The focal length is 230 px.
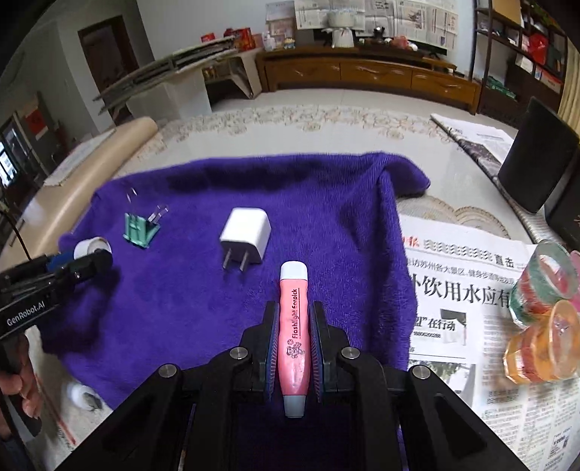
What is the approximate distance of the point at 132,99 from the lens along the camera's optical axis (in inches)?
40.44

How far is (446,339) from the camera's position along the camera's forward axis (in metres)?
0.110

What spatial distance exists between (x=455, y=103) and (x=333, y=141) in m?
1.906

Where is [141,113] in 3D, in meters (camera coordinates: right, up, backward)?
(-1.024, 0.867, -1.203)

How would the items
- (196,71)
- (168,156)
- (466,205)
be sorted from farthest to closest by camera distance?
(196,71) → (168,156) → (466,205)

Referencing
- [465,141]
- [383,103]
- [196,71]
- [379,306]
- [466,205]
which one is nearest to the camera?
[379,306]

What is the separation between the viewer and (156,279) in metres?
0.163

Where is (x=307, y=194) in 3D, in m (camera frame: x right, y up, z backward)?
(0.014, 0.034, -0.188)

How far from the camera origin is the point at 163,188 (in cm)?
22.2

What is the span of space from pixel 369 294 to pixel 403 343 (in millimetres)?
47

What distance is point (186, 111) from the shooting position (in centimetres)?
121.4

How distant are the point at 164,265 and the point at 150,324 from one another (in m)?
0.051

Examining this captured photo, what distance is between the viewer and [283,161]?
184 millimetres

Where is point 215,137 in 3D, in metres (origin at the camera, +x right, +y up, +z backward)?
(-0.113, 0.153, -0.321)

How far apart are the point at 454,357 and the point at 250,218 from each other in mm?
163

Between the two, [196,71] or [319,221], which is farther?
[196,71]

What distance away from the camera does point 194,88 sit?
3.863ft

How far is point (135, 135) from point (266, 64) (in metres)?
1.671

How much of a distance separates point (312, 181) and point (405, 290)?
11.6cm

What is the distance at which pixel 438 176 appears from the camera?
20.3 cm

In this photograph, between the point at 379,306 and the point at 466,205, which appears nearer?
the point at 379,306

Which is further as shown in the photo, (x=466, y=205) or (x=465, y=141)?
(x=465, y=141)

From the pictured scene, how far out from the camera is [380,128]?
0.274m
